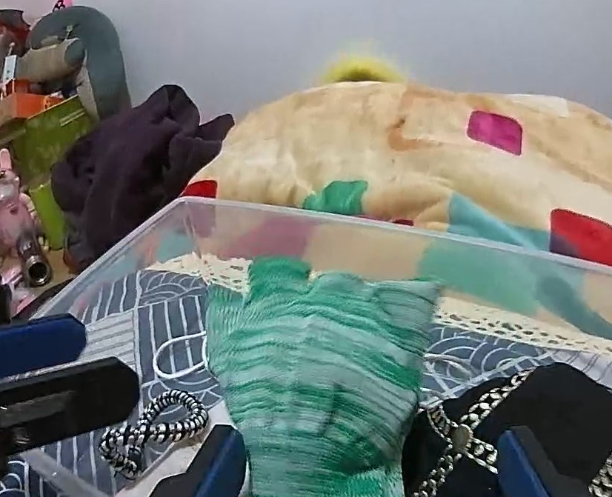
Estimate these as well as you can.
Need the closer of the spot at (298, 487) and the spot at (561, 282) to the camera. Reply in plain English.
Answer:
The nearer to the camera, of the spot at (298, 487) and the spot at (561, 282), is the spot at (298, 487).
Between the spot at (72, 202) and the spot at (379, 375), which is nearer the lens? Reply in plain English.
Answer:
Out of the spot at (379, 375) and the spot at (72, 202), closest to the camera is the spot at (379, 375).
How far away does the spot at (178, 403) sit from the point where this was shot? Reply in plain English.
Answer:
The camera's distance to the spot at (178, 403) comes out to 206 millimetres.
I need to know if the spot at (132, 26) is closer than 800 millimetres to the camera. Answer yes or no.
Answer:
No
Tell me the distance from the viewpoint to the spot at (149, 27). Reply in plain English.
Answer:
The camera's distance to the spot at (149, 27) comes out to 1504 millimetres.
